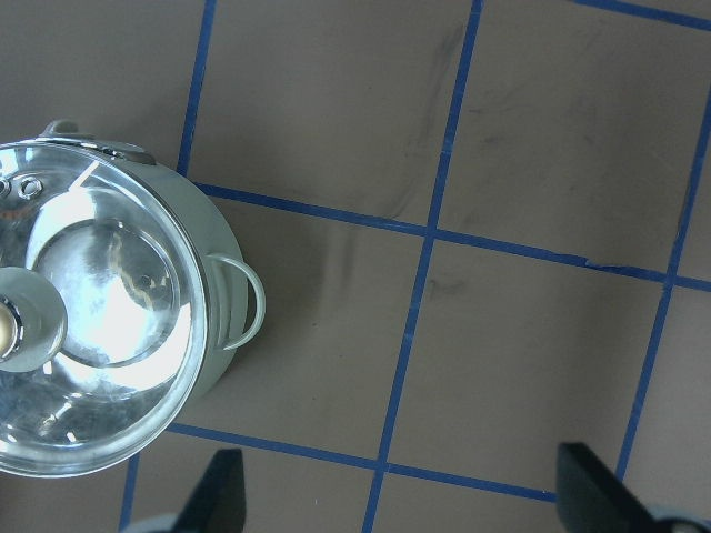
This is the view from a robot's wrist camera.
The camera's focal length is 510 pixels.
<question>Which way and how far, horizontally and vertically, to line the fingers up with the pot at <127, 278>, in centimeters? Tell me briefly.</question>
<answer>19.8 centimeters to the left and 2.5 centimeters up.</answer>
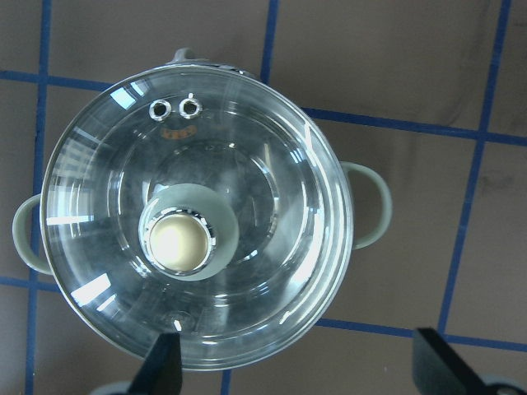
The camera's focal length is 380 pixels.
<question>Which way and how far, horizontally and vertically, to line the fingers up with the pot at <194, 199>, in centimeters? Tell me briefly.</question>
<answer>6.1 centimeters to the left and 4.8 centimeters up.</answer>
